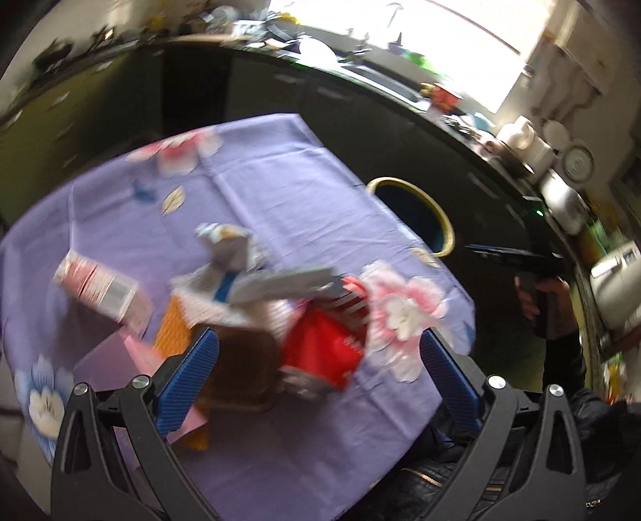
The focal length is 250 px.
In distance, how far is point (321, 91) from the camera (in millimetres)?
721

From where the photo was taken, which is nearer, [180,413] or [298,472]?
[180,413]

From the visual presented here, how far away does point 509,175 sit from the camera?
2.212 feet

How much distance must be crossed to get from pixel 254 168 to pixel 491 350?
133.7 centimetres

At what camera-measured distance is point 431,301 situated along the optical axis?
32.5 cm

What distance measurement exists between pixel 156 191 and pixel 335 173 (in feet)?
0.982

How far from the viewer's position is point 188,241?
0.264 metres

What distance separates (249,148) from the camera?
38.5cm

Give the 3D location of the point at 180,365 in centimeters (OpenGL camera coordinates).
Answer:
(-5.3, -4.0, -7.8)

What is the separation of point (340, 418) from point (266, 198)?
0.293 metres

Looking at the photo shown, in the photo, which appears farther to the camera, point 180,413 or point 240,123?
point 240,123

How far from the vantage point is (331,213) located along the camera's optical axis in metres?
0.359

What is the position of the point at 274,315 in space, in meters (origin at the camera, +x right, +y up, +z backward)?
(-0.041, -0.048, -0.220)

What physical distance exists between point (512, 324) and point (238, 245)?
1312mm

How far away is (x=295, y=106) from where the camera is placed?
2.639ft

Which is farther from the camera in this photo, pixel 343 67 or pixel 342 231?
pixel 343 67

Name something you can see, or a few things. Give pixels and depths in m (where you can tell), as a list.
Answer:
- bright window (460, 36)
- dark counter (400, 104): 0.639 m

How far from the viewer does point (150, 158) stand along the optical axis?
292 mm
